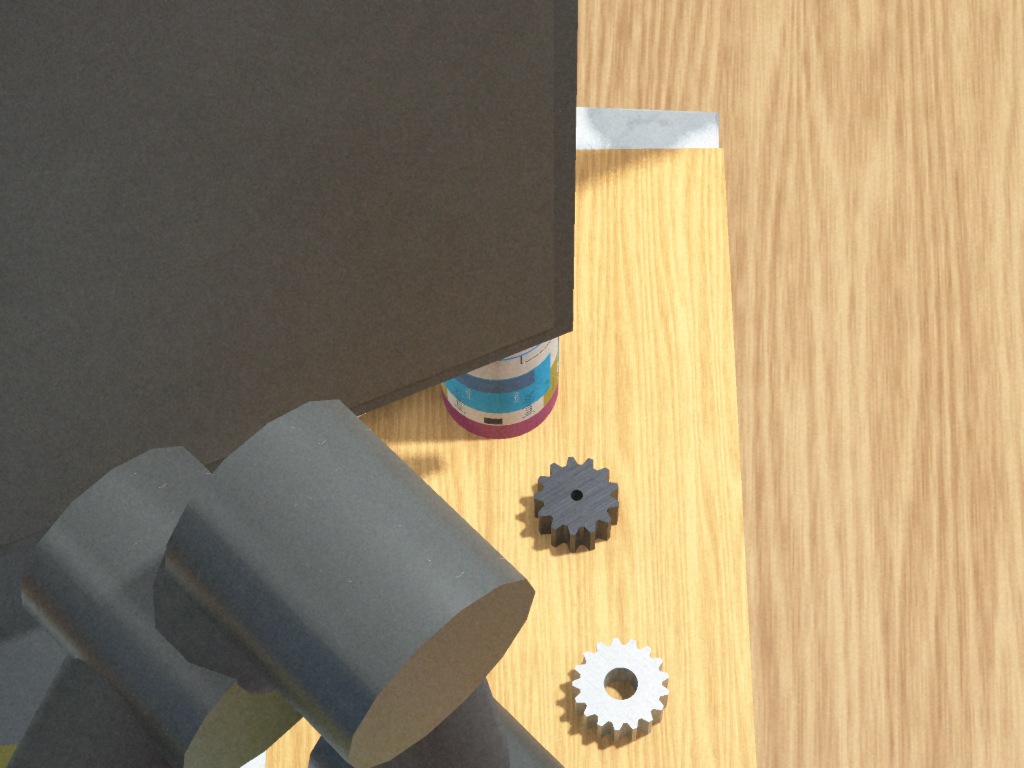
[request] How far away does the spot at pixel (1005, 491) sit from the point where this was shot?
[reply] approximately 172.0 centimetres
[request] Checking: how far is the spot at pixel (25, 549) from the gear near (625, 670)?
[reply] approximately 27.9 centimetres
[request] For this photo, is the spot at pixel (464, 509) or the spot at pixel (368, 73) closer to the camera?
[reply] the spot at pixel (368, 73)
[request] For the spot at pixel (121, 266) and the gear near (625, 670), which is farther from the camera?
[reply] the gear near (625, 670)
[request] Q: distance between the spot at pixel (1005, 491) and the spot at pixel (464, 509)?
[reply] approximately 76.4 centimetres
